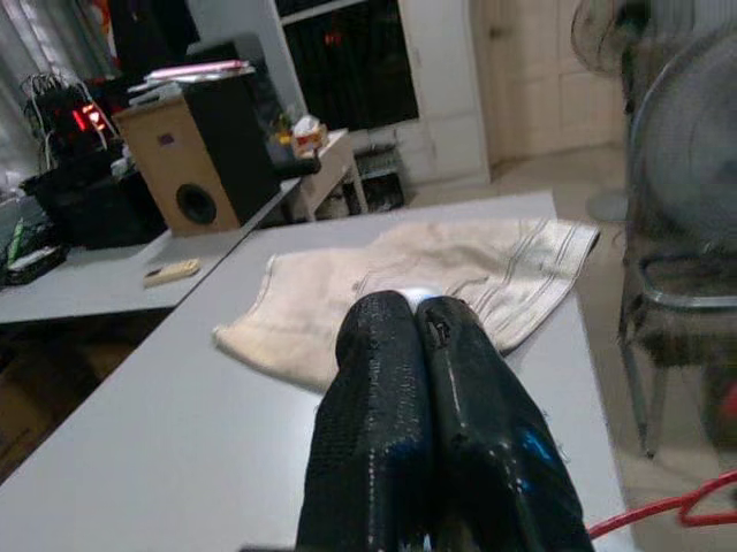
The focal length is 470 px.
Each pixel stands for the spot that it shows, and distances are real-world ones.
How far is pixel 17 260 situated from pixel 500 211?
1.266 meters

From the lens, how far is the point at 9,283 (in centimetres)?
120.8

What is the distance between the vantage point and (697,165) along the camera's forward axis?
92.2 cm

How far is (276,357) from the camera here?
0.649m

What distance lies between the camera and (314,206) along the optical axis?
1512mm

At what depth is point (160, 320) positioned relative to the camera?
0.916 m

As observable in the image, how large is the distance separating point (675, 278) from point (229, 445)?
39.70 inches

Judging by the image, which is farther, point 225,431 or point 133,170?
point 133,170

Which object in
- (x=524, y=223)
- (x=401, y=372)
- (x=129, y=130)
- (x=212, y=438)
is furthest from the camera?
(x=129, y=130)

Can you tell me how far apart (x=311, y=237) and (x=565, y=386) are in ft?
2.115

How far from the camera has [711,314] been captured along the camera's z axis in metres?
0.941

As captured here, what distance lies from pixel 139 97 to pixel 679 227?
1.276 m

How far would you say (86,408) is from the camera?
681mm

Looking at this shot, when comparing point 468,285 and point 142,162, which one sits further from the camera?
point 142,162

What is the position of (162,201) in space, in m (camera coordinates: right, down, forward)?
(-0.533, -0.196, 1.188)

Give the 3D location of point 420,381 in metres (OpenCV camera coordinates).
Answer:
(0.007, 0.015, 0.069)

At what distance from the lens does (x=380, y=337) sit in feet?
0.249

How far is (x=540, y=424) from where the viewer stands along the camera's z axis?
0.064 meters

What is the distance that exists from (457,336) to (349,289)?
63.8 cm

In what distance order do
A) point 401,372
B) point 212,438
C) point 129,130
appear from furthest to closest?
point 129,130
point 212,438
point 401,372

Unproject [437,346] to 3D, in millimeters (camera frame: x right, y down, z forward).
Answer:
(11, 11, 76)

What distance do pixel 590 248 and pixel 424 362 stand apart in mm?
667
